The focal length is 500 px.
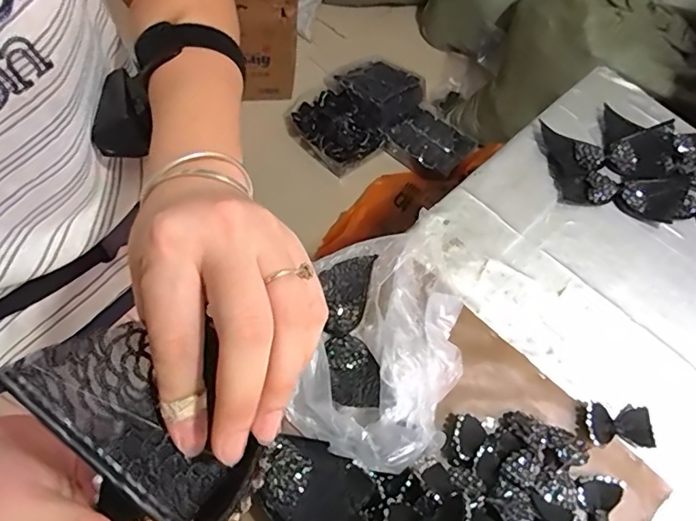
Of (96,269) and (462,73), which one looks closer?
(96,269)

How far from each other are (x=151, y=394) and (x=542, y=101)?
145.1cm

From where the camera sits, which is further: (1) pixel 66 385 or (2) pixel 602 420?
(2) pixel 602 420

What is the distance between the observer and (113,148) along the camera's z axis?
335 mm

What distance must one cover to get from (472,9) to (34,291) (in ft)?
5.449

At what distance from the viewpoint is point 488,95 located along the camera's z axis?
62.61 inches

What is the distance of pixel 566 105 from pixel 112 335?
2.784 ft

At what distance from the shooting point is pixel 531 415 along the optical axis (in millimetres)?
625

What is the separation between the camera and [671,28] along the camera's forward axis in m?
1.462

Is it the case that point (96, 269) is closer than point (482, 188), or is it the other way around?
point (96, 269)

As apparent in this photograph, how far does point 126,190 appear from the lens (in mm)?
361

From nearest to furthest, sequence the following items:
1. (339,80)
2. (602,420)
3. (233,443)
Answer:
(233,443), (602,420), (339,80)

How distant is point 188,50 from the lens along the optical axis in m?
0.313

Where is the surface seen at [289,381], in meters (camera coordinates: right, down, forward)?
(-0.022, 0.047, 0.193)

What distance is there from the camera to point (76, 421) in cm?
18.5

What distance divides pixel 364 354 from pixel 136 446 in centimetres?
46.5

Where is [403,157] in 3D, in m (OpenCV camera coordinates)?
(0.179, -0.333, 1.622)

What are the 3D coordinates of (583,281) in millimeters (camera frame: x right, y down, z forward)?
(336, 31, 717)

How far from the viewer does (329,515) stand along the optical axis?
521mm

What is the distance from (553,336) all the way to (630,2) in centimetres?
123.1

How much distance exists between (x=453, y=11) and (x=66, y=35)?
169.0cm

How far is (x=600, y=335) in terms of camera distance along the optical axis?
68.4 centimetres

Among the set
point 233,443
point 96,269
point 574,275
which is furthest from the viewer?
point 574,275
